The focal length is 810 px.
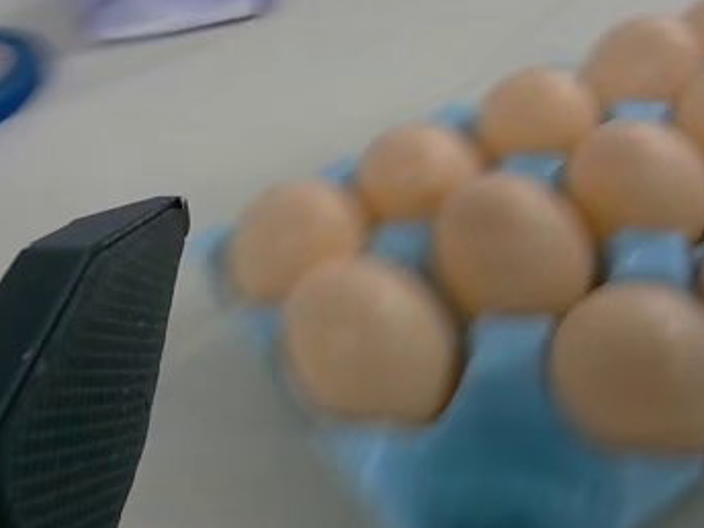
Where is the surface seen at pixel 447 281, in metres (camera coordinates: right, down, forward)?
(0.024, 0.004, 0.202)

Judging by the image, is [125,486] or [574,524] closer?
[125,486]

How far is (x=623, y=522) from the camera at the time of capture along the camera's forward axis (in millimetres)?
167

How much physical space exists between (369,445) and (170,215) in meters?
0.106

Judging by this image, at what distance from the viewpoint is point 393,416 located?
0.190 m

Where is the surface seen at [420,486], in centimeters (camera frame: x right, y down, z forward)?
(1.5, 4.8, 18.2)

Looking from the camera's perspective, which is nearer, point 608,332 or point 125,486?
point 125,486

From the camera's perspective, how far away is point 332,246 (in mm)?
211

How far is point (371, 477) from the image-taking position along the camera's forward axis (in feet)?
0.614

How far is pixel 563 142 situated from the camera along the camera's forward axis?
0.229 meters

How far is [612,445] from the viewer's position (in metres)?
0.176

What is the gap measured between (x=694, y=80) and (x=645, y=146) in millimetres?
43

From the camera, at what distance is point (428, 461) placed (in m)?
0.182

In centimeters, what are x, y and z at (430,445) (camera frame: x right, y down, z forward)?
(1.8, 4.0, 18.3)

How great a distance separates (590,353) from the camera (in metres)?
0.181

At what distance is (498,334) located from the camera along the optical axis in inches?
7.46

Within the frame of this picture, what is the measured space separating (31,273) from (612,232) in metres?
0.162

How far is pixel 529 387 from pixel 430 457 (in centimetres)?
2.7

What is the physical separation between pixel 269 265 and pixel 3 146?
0.213m

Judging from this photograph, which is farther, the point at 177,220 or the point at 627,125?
the point at 627,125
